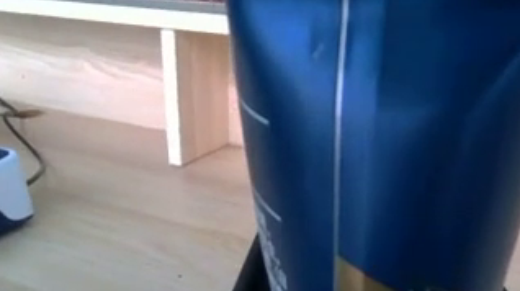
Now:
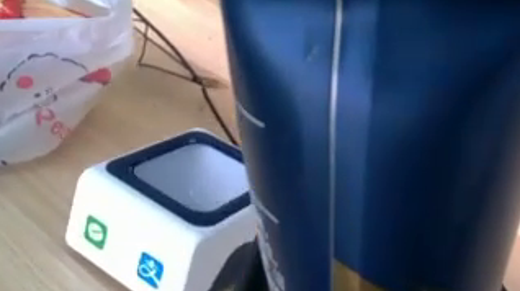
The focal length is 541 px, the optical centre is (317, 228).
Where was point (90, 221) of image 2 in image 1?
out of view
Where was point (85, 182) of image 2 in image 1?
out of view
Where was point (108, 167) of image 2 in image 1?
out of view
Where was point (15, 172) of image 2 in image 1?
out of view
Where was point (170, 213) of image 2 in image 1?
out of view
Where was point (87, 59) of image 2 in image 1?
out of view
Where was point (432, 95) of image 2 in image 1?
on the gripper
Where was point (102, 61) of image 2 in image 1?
out of view
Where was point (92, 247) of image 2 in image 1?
out of view
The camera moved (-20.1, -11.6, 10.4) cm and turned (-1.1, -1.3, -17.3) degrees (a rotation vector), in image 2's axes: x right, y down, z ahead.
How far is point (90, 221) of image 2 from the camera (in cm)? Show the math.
Match in image 1: out of view, so can't triangulate
Depth by eye ~ 32.3 cm
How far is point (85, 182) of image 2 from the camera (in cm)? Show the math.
Match in image 1: out of view, so can't triangulate
Depth by eye ~ 32.0 cm
